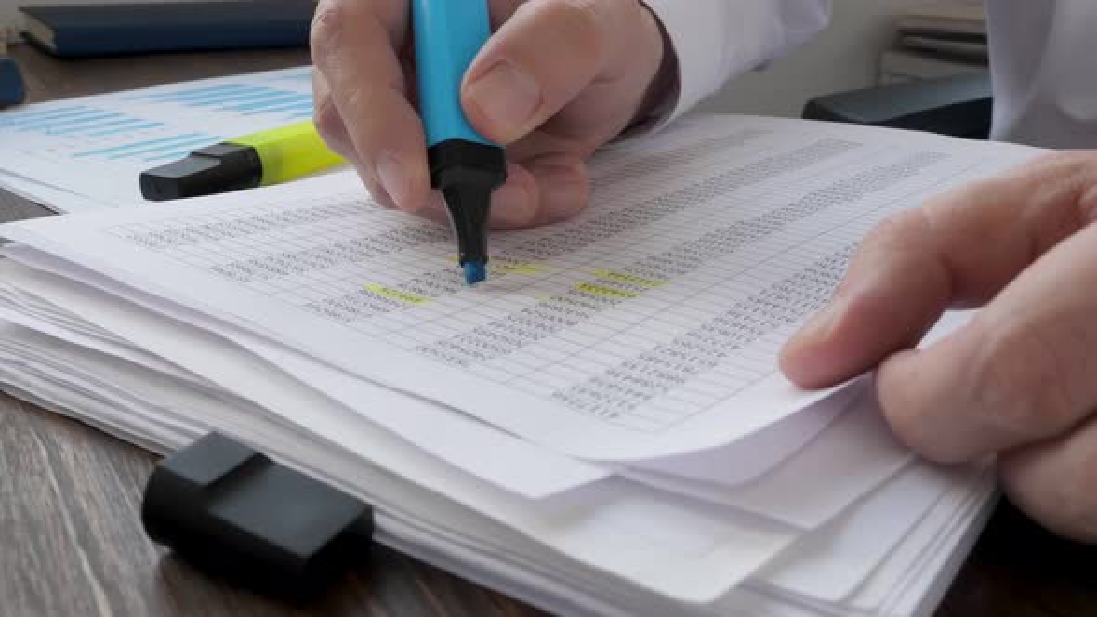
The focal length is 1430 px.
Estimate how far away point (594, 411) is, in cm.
26.2
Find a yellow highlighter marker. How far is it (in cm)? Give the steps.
Location: (242, 164)
Endpoints: (142, 186), (326, 145)
Size in pixels = √((326 − 142)² + (186 − 145)²) = 189 px
Physical size ≈ 5.5 cm
Depth = focal length × physical size / size in pixels = 1430 × 5.5 / 189 = 41.6 cm
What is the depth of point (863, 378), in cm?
26.6
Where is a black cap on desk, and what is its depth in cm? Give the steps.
Location: (255, 519)
Endpoints: (147, 485), (367, 556)
Size in pixels = √((367 − 147)² + (556 − 485)²) = 231 px
Physical size ≈ 3.9 cm
Depth = focal length × physical size / size in pixels = 1430 × 3.9 / 231 = 24.1 cm
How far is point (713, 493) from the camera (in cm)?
24.1
